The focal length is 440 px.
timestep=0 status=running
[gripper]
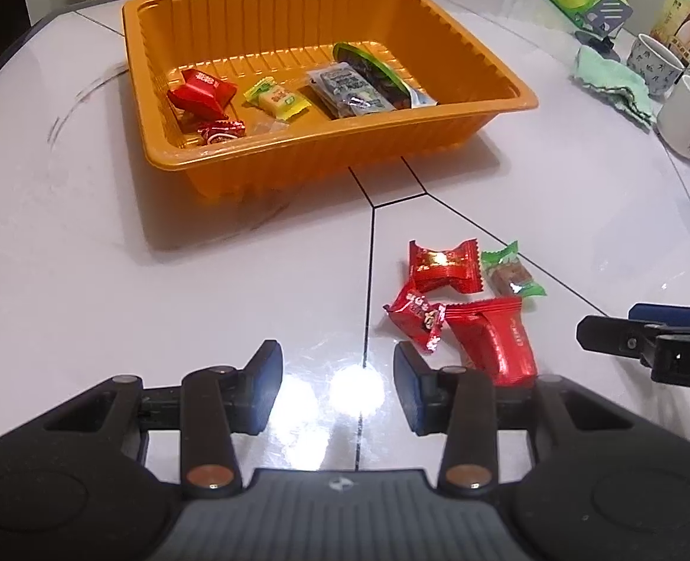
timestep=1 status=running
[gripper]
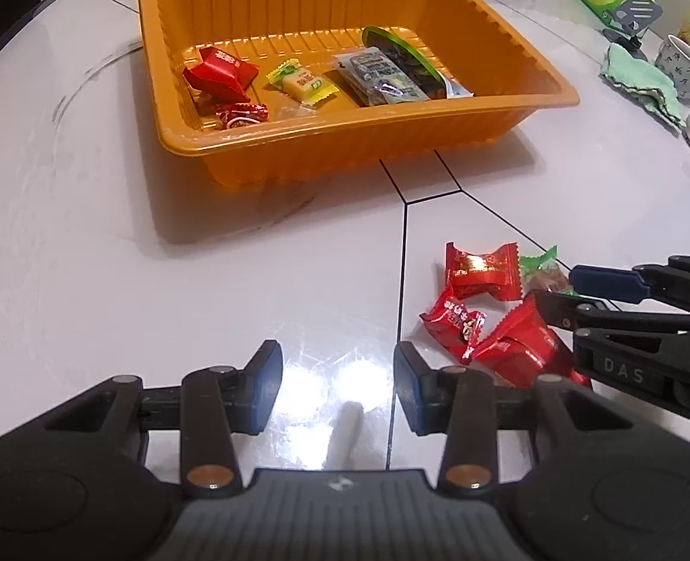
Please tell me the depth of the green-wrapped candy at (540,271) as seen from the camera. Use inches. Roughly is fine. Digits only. 10
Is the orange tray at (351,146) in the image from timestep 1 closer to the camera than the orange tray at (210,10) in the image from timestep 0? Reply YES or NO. YES
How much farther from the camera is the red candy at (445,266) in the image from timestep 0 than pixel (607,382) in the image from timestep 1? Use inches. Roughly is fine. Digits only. 4
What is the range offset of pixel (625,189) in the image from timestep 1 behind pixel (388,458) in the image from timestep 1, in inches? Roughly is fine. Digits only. 5
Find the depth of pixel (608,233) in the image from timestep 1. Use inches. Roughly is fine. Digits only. 12
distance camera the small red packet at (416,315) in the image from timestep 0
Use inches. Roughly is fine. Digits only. 9
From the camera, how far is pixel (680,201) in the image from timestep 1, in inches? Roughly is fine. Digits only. 14
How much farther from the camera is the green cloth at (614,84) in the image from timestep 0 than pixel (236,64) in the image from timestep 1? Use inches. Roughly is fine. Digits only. 7
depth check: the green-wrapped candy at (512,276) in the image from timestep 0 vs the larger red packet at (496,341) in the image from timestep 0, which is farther green-wrapped candy
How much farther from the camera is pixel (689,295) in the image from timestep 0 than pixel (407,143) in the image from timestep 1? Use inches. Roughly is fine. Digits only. 2
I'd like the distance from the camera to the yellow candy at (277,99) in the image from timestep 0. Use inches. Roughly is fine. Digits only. 12
